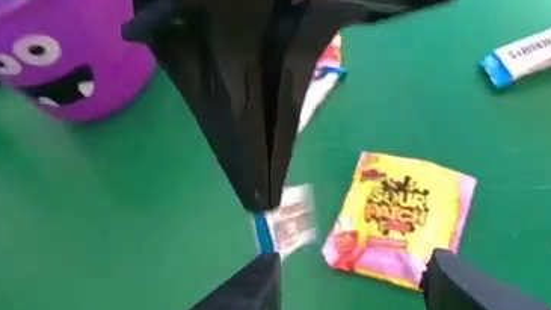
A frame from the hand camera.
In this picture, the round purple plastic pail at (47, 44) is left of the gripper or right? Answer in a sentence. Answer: To center on the round purple plastic pail at (47, 44), the arm must translate left.
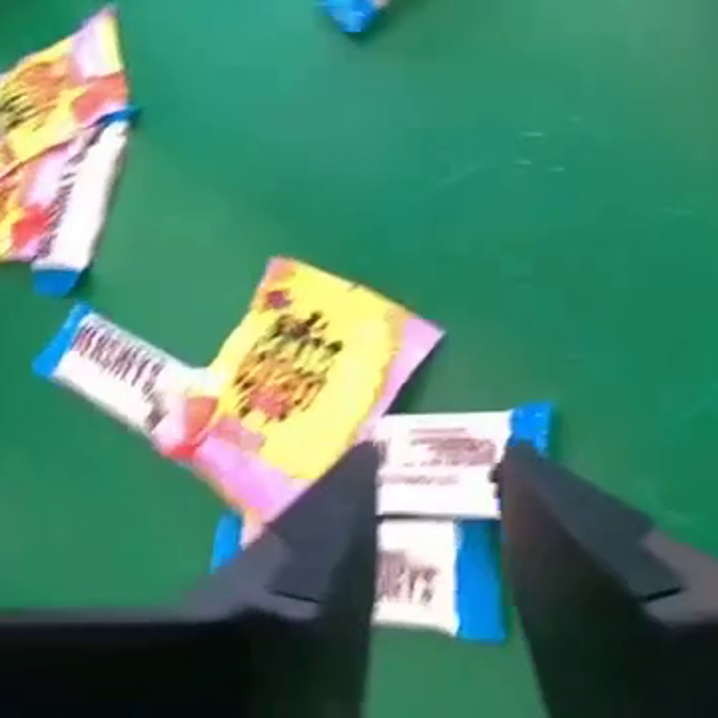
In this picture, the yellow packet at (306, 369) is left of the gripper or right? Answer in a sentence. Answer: To center on the yellow packet at (306, 369), the arm must translate left.
